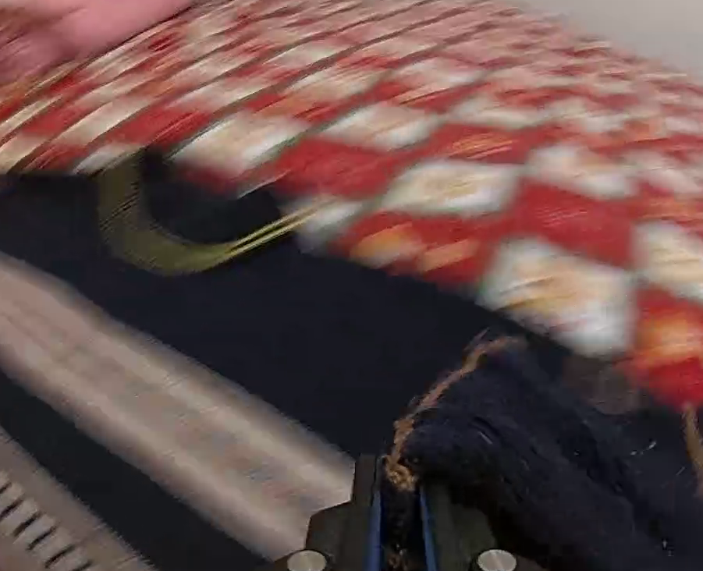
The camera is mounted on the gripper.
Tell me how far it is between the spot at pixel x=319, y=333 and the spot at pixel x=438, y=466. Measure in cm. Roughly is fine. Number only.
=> 14
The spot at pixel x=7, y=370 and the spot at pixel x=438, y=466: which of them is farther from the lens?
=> spot at pixel x=7, y=370
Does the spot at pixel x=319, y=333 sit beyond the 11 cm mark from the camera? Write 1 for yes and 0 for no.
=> 1
